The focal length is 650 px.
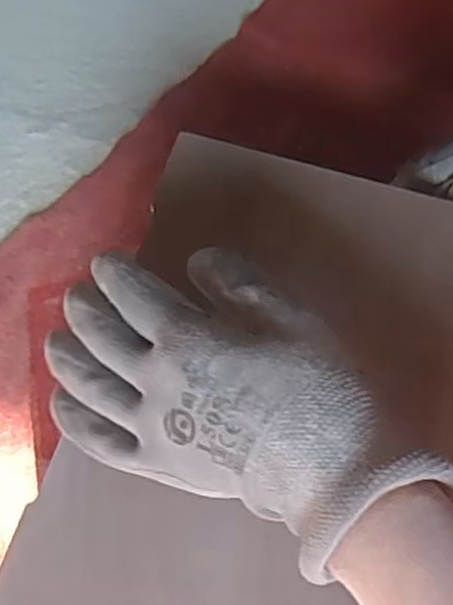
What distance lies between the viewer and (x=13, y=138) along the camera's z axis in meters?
0.549

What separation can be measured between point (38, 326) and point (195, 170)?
0.587 feet

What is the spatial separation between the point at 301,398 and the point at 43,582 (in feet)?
0.522

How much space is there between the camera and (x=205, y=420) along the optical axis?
9.98 inches

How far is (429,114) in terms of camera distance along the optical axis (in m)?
0.543

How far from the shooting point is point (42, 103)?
0.557m

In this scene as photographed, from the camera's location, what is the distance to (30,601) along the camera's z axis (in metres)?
0.314

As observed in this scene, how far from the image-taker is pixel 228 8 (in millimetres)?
594

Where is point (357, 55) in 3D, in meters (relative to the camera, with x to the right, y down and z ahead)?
(0.117, -0.220, 0.552)

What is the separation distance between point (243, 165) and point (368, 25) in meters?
0.280

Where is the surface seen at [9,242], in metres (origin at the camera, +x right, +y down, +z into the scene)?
(-0.160, -0.049, 0.510)

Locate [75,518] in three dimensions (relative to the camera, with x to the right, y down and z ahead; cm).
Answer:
(-6.8, 9.8, 32.8)

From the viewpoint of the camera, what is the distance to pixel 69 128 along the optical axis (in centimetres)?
55.0

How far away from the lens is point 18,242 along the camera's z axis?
50.9 cm

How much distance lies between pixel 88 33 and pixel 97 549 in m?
0.445

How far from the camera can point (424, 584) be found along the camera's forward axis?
218 mm
